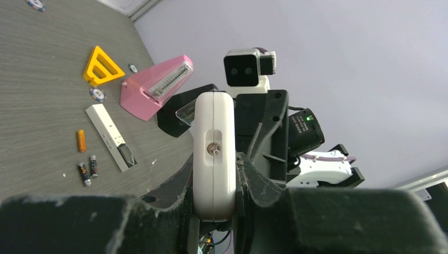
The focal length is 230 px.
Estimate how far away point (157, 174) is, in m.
0.577
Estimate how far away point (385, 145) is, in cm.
73.4
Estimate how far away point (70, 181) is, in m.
0.376
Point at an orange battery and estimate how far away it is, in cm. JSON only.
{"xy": [81, 138], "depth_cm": 42.3}
